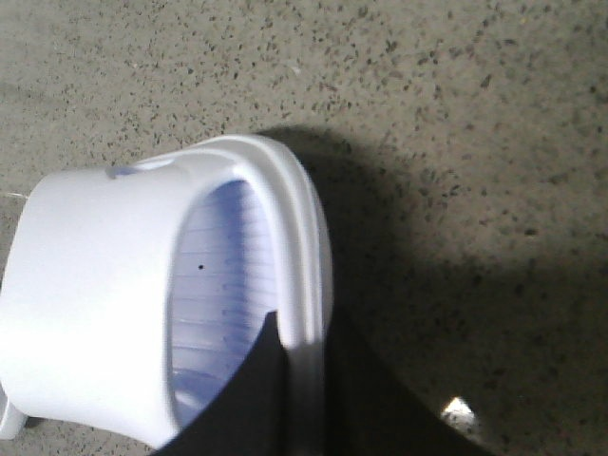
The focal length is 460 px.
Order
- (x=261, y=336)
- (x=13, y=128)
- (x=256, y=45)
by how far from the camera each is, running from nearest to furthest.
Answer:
(x=261, y=336) < (x=256, y=45) < (x=13, y=128)

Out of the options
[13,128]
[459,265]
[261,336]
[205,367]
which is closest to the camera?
[261,336]

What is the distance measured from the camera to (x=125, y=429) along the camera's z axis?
0.129 metres

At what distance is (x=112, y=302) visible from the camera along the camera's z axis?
127 mm

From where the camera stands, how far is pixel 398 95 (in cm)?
14.3

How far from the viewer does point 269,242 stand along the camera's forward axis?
0.147 meters

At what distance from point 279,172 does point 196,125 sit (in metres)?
0.103

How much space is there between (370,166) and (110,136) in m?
0.165

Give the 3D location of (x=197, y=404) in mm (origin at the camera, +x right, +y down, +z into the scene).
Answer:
(-34, 57, 145)

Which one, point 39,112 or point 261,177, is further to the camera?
point 39,112

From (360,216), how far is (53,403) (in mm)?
106

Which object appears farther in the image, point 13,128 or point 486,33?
point 13,128

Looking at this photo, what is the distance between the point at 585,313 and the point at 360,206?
2.65 inches

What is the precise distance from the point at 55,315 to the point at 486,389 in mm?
119

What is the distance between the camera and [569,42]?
11.5 cm

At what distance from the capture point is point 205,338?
0.157 meters

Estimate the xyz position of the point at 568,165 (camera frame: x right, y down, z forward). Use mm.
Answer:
(63, -13, 113)

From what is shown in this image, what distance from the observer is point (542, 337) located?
4.46 inches

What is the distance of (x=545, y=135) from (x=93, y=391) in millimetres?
136

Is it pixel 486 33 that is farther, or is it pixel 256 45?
pixel 256 45

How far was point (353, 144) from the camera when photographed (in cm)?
15.2

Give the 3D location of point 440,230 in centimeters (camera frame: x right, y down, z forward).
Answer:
(3.7, 0.3, 13.2)

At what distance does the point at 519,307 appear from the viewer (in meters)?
0.117
